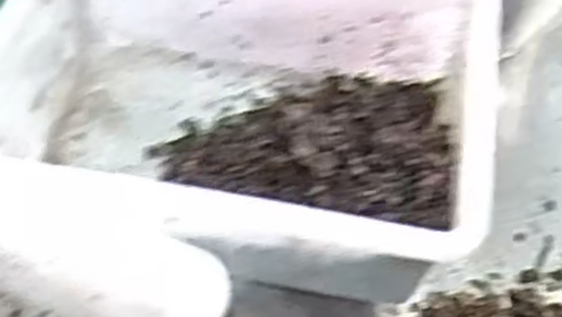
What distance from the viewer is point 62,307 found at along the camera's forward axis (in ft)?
1.964

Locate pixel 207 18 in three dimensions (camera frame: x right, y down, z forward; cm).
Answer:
(-6.5, -12.3, 76.2)

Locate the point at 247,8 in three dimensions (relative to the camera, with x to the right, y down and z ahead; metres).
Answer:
(-0.029, -0.129, 0.752)

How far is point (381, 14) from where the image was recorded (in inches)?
28.45

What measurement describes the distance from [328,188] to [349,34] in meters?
0.164

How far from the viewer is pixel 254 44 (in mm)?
766

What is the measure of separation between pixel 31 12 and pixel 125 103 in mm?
112

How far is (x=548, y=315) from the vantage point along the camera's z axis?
31.15 inches

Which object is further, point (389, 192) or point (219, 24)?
point (219, 24)

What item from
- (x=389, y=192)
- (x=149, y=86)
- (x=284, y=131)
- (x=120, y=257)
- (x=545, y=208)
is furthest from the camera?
(x=545, y=208)

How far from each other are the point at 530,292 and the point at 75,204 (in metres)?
0.455

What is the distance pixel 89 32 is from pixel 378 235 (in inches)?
14.10

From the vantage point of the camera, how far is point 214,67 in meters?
0.766

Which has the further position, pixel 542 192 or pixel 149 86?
pixel 542 192

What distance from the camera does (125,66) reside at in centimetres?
76.8

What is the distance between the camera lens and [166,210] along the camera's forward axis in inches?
22.11

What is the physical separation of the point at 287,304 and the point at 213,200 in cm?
11.7

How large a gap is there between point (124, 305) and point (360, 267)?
157 millimetres

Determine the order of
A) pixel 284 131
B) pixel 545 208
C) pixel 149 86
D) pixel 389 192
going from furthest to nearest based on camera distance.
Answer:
pixel 545 208 → pixel 149 86 → pixel 284 131 → pixel 389 192

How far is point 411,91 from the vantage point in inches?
29.24

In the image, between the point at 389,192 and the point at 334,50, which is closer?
the point at 389,192

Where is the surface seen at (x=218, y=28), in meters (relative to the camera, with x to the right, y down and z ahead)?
(-0.055, -0.113, 0.765)

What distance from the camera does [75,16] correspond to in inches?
29.52
